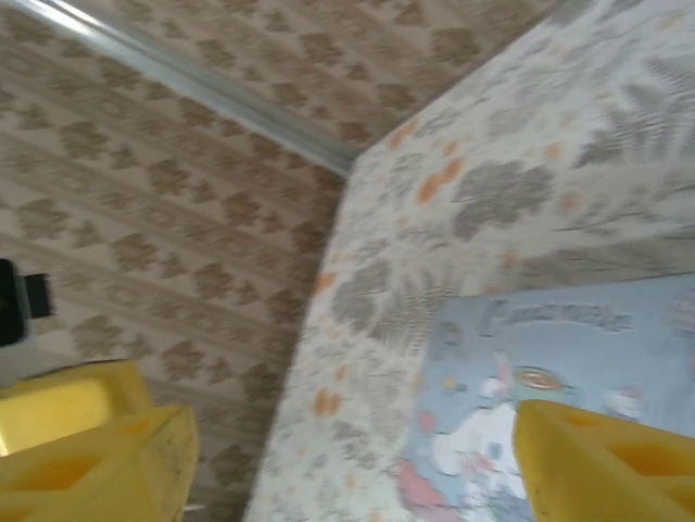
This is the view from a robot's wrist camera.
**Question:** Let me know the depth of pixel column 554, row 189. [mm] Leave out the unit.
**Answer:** 337

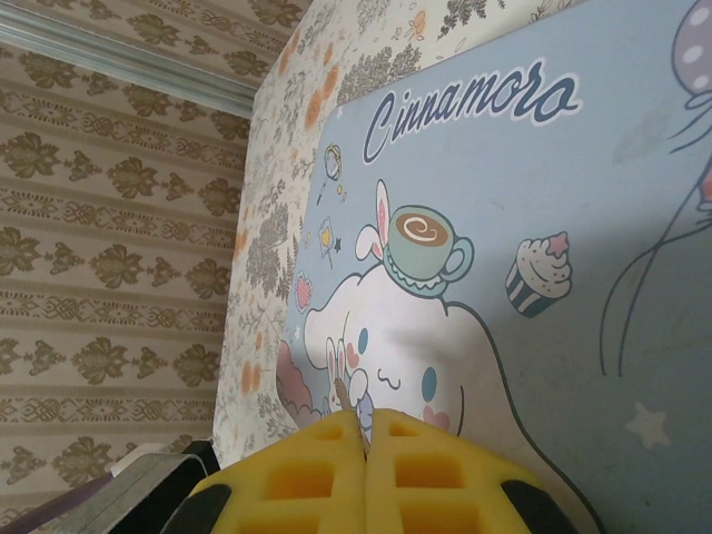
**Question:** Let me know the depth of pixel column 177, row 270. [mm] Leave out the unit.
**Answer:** 699

